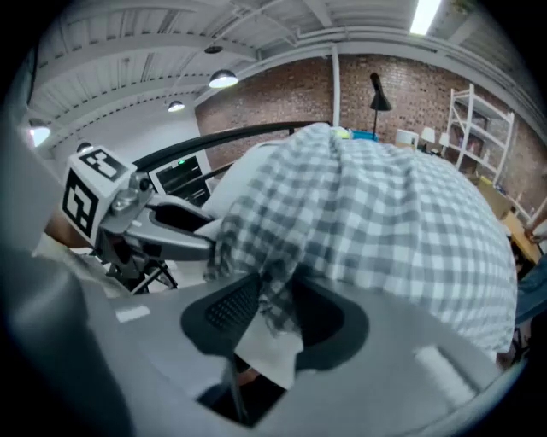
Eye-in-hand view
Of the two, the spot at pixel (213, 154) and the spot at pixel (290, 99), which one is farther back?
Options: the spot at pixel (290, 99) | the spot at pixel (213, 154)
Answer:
the spot at pixel (213, 154)
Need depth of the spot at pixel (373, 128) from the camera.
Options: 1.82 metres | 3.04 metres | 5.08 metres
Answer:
1.82 metres
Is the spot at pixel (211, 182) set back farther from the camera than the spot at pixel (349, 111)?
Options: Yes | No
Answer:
Yes
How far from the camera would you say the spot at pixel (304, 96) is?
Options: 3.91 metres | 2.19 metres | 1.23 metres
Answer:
2.19 metres
